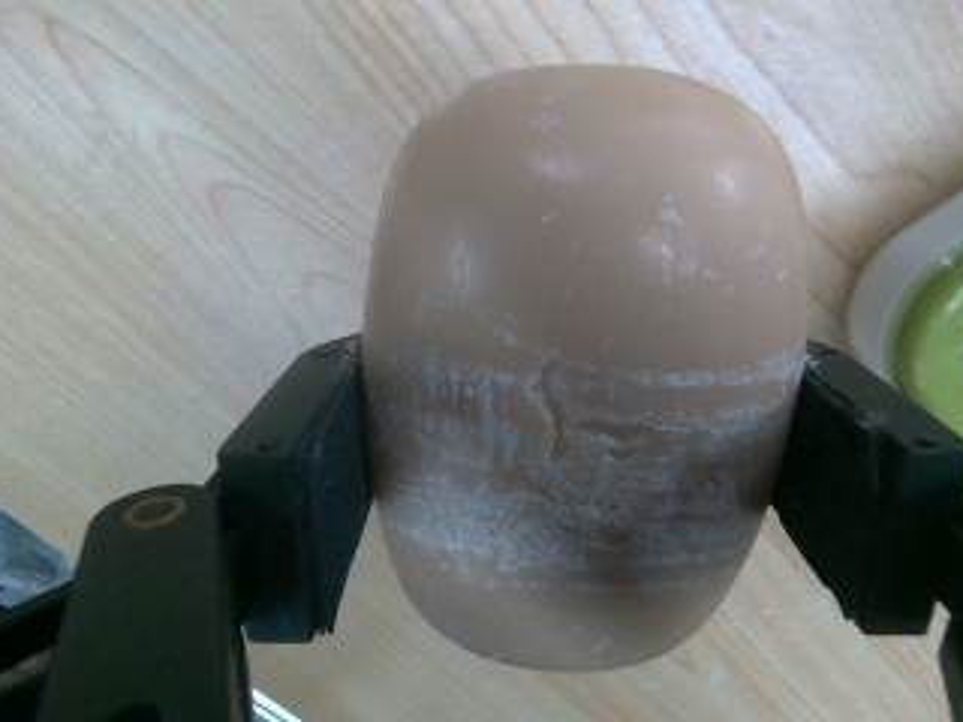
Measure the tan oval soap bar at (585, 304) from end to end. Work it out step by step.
Actual size ≈ 7.8 cm
Edge pixels: (585, 67), (585, 666)
Apparent size = 666 - 67 = 599 px
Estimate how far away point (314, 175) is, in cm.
15.5
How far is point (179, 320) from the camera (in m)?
0.170
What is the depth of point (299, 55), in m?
0.144
